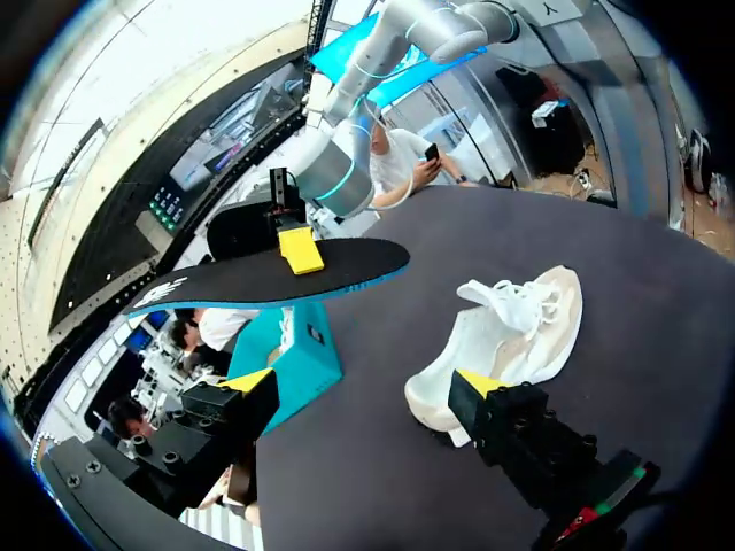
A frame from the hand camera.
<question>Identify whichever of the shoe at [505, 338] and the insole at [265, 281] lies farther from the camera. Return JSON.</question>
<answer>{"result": "shoe"}</answer>
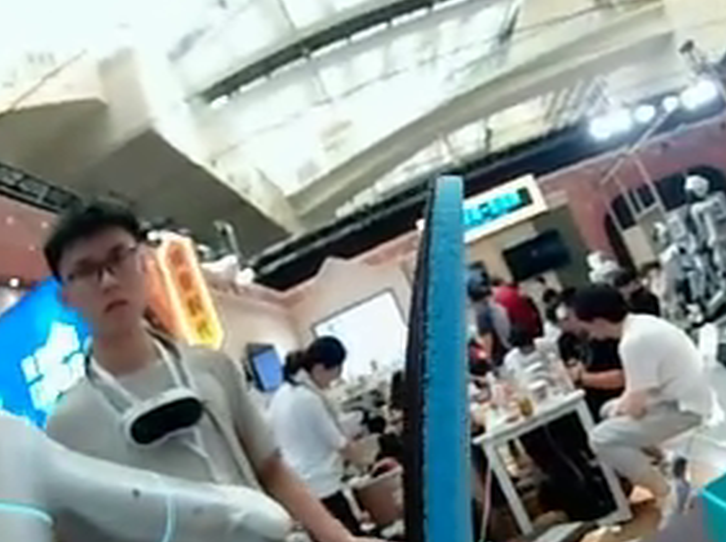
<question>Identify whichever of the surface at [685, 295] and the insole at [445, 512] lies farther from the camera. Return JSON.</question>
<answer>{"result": "surface at [685, 295]"}</answer>
